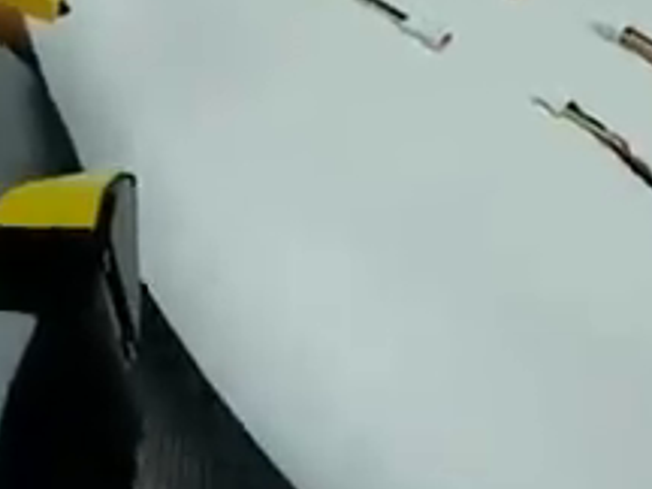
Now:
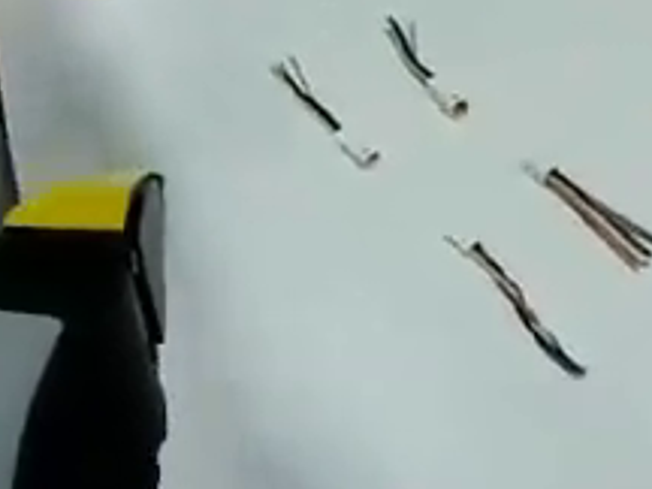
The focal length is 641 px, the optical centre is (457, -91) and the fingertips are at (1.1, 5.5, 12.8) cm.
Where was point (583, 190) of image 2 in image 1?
out of view
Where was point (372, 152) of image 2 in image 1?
[445, 34]
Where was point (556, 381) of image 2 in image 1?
out of view
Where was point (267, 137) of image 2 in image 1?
[329, 31]
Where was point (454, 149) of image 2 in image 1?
[522, 21]
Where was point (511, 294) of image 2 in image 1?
[616, 146]
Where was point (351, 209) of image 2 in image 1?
[428, 86]
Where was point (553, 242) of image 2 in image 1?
[640, 92]
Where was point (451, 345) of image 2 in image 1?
[562, 199]
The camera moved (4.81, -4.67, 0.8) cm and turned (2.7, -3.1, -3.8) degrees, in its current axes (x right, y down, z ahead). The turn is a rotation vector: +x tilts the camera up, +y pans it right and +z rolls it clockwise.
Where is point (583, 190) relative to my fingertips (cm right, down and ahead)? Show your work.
Same point in image 1: out of view, so can't triangulate
Depth by eye ≈ 27.9 cm
Right of the camera ≈ 6.0 cm
Down from the camera ≈ 13.4 cm
From the fingertips = (right, down, depth) − fingertips = (6.0, 13.4, 27.9) − (1.1, 5.5, 12.8) = (4.9, 7.9, 15.1) cm
Would closing now pinch that exact spot? no
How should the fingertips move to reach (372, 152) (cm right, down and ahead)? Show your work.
Same point in image 1: (445, 34)
Lens distortion: significant, but it mostly cancels in the depth
With the camera's turn undone = (445, 34) rotated by (-2.7, 3.1, 3.8) degrees = (470, 66)
Disparity in x = 470 − 372 = 98 px
Pixels from centre = 470 − 457 = 13 px
Depth = (focal length × move right − pixels from centre × move ahead) ÷ disparity = (641 × 4.81 − 13 × 0.8) ÷ 98 = (3083.21 − 10.4) ÷ 98 = 3072.81 ÷ 98 = 31.4 cm
Right of the camera ≈ -4.4 cm
Down from the camera ≈ 12.6 cm
From the fingertips = (right, down, depth) − fingertips = (-4.4, 12.6, 31.4) − (1.1, 5.5, 12.8) = (-5.5, 7.1, 18.6) cm
Would closing now pinch that exact spot? no
